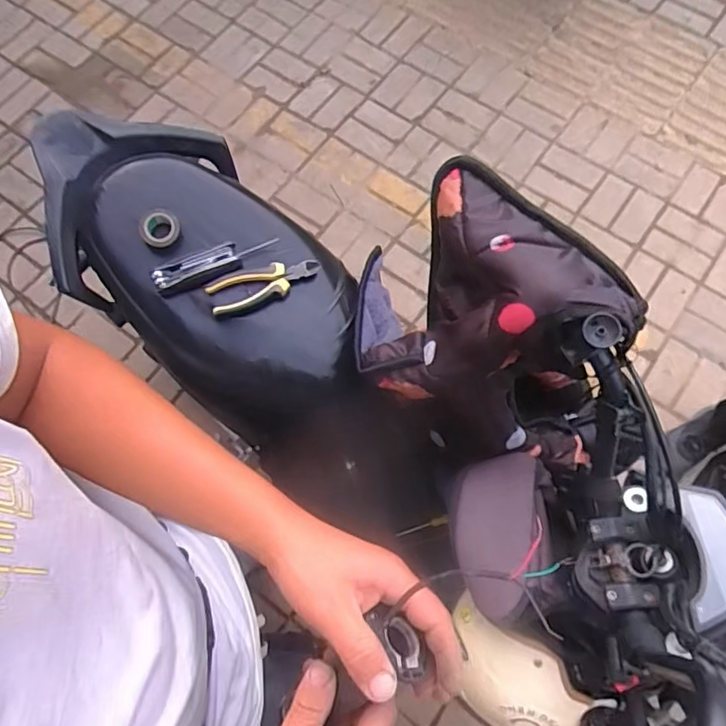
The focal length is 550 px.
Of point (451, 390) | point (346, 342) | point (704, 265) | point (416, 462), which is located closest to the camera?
point (451, 390)

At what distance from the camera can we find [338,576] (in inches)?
12.66

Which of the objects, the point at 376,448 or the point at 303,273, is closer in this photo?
the point at 303,273

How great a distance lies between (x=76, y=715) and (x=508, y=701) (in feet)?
1.873

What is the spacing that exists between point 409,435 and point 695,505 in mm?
525

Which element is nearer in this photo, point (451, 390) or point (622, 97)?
point (451, 390)

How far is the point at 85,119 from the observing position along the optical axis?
30.80 inches

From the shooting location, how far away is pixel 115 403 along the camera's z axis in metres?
0.368

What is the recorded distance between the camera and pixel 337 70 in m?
1.877

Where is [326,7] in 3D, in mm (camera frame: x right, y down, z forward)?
(-135, -1308, 2028)

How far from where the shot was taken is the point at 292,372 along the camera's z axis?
2.422 feet

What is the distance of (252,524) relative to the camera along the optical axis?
0.349m

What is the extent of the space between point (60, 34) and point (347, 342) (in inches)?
75.76

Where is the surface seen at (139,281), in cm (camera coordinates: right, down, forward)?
(-29.7, -10.8, 71.8)

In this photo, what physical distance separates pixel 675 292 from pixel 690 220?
0.868ft

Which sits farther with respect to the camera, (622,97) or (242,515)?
(622,97)

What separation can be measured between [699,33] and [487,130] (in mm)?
907

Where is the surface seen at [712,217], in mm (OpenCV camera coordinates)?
(1048, -437, 1670)

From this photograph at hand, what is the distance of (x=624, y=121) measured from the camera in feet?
5.900

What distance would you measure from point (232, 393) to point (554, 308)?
45.4 cm

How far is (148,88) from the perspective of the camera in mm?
1829

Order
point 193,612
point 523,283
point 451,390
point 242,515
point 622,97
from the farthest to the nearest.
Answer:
1. point 622,97
2. point 451,390
3. point 523,283
4. point 193,612
5. point 242,515

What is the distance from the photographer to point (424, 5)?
2.085m
